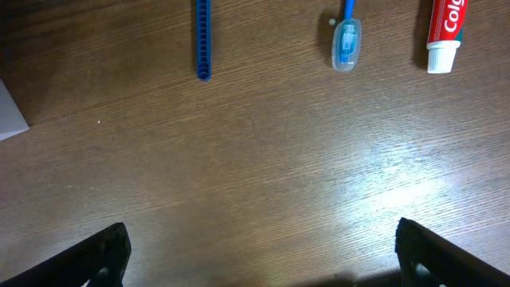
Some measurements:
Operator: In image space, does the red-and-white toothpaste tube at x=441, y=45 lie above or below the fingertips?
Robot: above
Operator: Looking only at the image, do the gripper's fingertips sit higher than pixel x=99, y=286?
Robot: yes
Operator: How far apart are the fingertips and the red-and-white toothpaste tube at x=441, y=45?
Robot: about 0.216 meters
